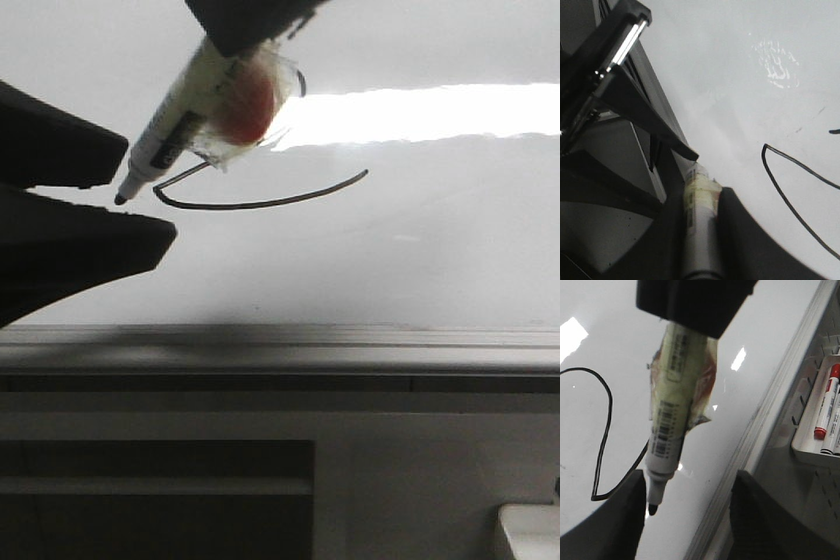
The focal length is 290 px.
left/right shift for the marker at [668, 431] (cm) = left by 0.8
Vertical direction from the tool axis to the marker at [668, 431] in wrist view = up
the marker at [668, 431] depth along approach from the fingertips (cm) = 1.3
